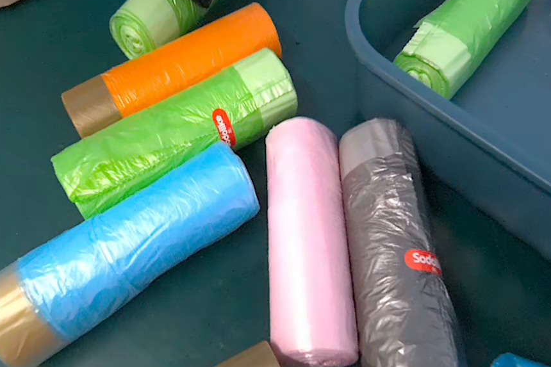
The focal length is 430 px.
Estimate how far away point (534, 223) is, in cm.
21.5
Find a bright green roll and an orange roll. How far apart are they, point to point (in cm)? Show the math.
Bright green roll: at (454, 39), depth ~ 26.7 cm
Orange roll: at (177, 66), depth ~ 28.7 cm
Offset across the image ~ 17.5 cm
Depth offset = 28.7 - 26.7 = 2.0 cm
Straight-line distance = sqrt(offset across the image**2 + depth offset**2) = sqrt(17.5**2 + 2.0**2) = 17.6 cm
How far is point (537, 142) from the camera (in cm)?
27.6
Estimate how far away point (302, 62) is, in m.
0.335
